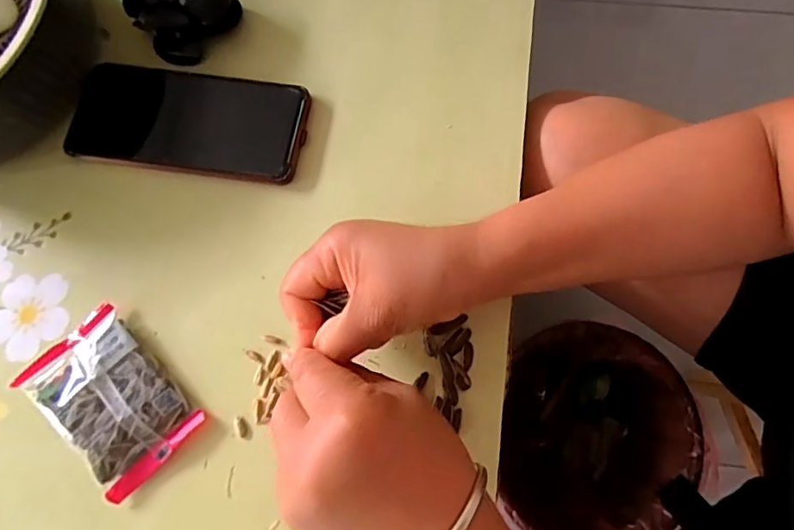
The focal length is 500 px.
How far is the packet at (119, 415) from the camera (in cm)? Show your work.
Edges: (54, 343), (160, 468)
Actual size across the view ≈ 10.2 cm
Apparent size = sqrt((160 - 54)^2 + (468 - 343)^2) = 164 px
Distance = focal length * actual size / apparent size = 500 * 10.2 / 164 = 31.1 cm
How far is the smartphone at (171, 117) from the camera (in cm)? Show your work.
Edges: (76, 106), (307, 136)
Actual size across the view ≈ 17.0 cm
Apparent size = sqrt((307 - 76)^2 + (136 - 106)^2) = 233 px
Distance = focal length * actual size / apparent size = 500 * 17.0 / 233 = 36.5 cm
